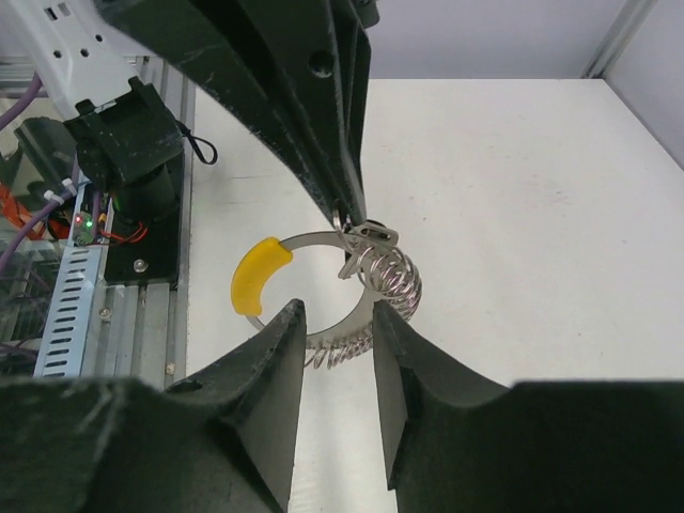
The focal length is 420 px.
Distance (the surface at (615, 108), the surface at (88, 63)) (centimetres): 76
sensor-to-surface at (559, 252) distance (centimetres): 50
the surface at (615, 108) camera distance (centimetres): 69
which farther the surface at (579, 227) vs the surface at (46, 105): surface at (46, 105)
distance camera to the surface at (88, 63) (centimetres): 33
